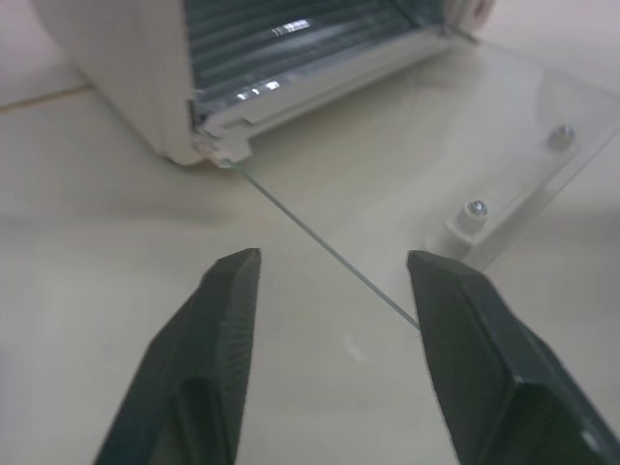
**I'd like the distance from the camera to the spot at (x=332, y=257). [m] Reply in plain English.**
Its depth is about 0.192 meters.

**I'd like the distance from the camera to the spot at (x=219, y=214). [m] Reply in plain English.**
Its depth is about 0.200 meters.

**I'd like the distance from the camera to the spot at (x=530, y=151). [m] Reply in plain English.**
Its depth is about 0.245 meters.

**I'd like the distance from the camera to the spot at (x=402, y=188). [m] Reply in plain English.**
Its depth is about 0.220 meters.

